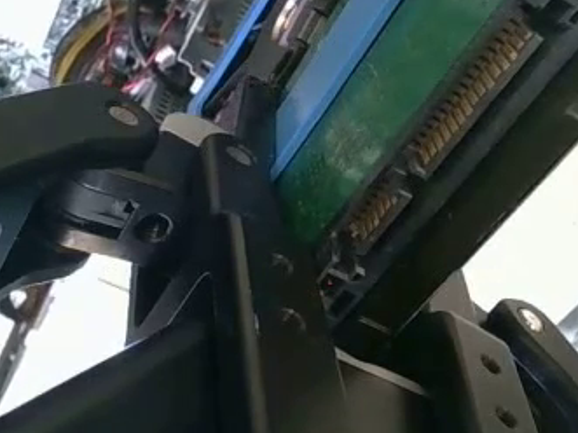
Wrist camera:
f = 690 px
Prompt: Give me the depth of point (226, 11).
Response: It's about 25.2 cm away.

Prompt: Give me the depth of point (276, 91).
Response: It's about 15.0 cm away.

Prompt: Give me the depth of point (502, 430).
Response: It's about 8.8 cm away.

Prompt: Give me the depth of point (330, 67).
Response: It's about 12.3 cm away.

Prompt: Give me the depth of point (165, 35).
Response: It's about 32.5 cm away.

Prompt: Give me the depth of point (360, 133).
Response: It's about 11.0 cm away.

